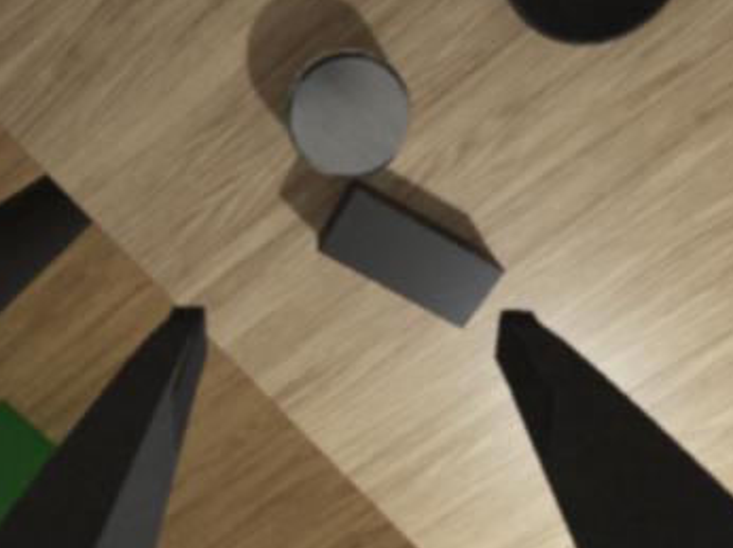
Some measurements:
- Looking at this photo, what's the depth of the can at 348,113?
a: 42.0 cm b: 19.3 cm
- a
- Using depth, how far is the can at 348,113 from the spot at pixel 117,354?
a: 112.5 cm b: 238.0 cm c: 163.7 cm
- a
- Figure out whether the spot at pixel 367,125 or the spot at pixel 475,244 is nearer the camera.
a: the spot at pixel 475,244 b: the spot at pixel 367,125
- b
- Need depth of the box at 407,252 from the camera.
a: 46.2 cm b: 26.4 cm
- a
- Which of the spot at pixel 304,26 or the spot at pixel 117,354 is the shorter distance from the camera?
a: the spot at pixel 117,354 b: the spot at pixel 304,26
- b
- Which one is farther, camera-wise: the spot at pixel 140,108 or the spot at pixel 727,229?
a: the spot at pixel 140,108 b: the spot at pixel 727,229
- b
- What distance separates the spot at pixel 412,51 from the camera?
a: 44.2 cm b: 81.0 cm c: 24.1 cm d: 148.3 cm
- a
- Based on this photo, what's the distance between the box at 407,252 and the spot at pixel 412,51?
a: 7.8 cm b: 2.5 cm c: 4.4 cm d: 14.0 cm
- d
